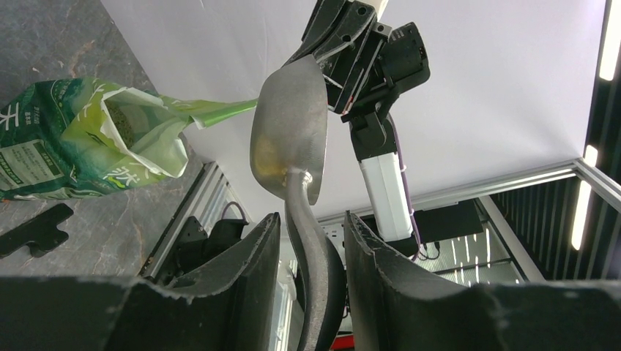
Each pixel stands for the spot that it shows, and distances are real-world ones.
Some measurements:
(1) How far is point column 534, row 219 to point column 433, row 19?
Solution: 3952 mm
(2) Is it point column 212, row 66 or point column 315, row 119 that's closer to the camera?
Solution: point column 315, row 119
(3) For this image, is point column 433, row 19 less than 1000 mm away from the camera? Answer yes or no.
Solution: yes
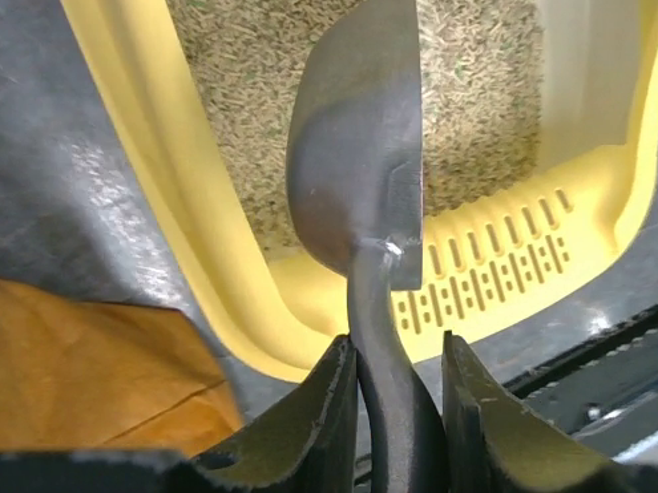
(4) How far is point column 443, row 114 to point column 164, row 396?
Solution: 228 mm
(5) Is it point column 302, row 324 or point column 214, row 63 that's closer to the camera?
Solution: point column 302, row 324
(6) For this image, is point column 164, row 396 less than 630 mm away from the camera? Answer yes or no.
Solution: yes
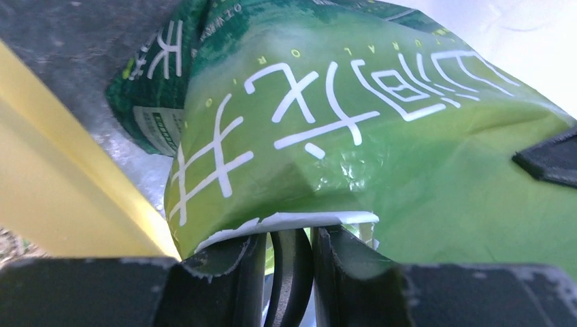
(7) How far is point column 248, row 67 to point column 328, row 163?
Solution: 50 mm
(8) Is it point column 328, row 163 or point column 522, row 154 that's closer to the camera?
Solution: point column 328, row 163
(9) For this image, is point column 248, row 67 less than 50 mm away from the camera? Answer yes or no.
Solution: no
